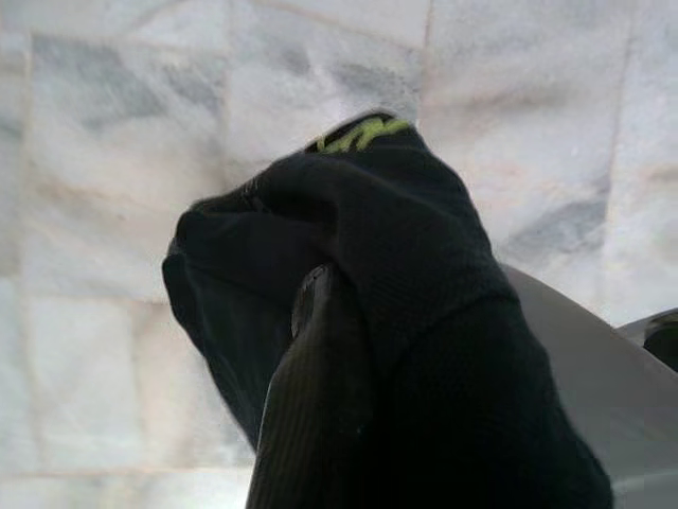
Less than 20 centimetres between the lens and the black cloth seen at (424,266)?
yes
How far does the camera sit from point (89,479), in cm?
57.8
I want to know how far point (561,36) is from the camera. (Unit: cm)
65.6
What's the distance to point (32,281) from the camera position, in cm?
56.6
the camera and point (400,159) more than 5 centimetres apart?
yes
